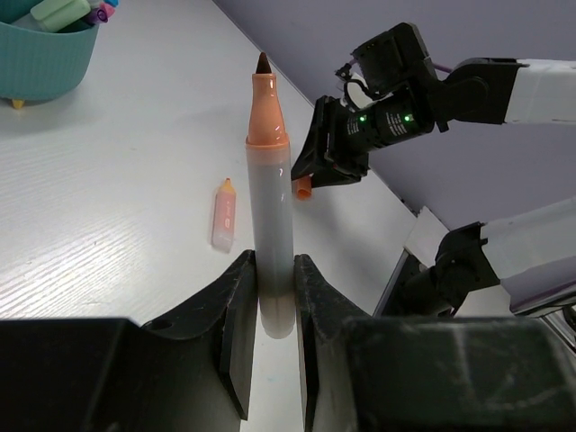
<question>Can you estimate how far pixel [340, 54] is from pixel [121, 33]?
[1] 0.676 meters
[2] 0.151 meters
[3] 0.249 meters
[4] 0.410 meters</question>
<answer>4</answer>
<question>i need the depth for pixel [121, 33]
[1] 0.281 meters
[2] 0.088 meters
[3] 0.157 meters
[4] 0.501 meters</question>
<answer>4</answer>
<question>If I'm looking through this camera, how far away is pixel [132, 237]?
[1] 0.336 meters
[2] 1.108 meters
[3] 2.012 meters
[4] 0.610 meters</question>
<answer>1</answer>
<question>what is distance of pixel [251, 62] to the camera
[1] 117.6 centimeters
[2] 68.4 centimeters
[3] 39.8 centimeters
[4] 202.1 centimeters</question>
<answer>2</answer>
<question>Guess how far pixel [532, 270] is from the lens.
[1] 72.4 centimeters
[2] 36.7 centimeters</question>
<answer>1</answer>
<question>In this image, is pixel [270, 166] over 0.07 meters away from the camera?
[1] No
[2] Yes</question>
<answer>2</answer>
